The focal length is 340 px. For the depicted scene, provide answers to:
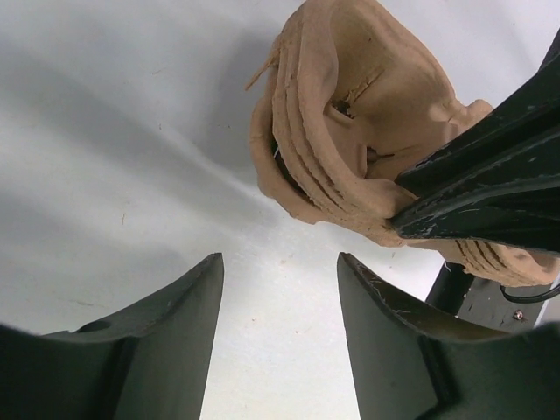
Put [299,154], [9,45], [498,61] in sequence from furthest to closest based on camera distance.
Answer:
[498,61]
[9,45]
[299,154]

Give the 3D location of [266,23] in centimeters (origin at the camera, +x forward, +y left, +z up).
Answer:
(18.3, 1.0, 10.1)

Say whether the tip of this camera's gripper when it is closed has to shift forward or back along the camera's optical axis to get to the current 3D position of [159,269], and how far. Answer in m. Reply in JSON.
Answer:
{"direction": "forward", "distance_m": 0.026}

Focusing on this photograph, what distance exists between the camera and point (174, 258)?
178mm

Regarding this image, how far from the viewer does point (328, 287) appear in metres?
0.227

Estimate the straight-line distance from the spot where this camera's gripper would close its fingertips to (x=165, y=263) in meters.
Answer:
0.066

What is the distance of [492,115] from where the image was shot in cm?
9.5

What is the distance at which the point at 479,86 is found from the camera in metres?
0.267

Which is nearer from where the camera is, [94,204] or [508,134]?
[508,134]

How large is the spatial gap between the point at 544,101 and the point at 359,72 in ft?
0.301

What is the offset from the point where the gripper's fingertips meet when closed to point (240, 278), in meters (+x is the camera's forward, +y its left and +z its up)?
(0.047, 0.024, -0.022)

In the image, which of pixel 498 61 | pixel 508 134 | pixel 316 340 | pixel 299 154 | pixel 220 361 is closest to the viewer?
pixel 508 134

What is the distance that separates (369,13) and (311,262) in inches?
5.52

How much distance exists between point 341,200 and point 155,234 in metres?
0.104

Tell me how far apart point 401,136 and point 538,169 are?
0.307 ft

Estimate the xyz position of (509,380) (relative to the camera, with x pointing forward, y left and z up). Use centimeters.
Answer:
(4.1, -2.8, -2.1)

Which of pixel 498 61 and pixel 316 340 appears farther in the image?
pixel 498 61

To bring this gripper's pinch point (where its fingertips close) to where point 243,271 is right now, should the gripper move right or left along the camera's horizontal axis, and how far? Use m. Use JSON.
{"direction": "left", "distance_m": 0.022}

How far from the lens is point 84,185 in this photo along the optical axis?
155 mm

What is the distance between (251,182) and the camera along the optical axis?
0.629 ft

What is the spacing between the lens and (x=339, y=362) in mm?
241

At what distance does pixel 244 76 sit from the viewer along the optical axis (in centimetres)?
18.1

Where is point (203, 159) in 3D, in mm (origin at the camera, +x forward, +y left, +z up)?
(178, 42, 27)

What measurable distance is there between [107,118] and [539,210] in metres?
0.172

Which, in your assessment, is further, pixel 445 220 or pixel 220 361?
pixel 220 361

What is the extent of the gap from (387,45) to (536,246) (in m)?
0.100

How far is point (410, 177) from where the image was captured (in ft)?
0.394
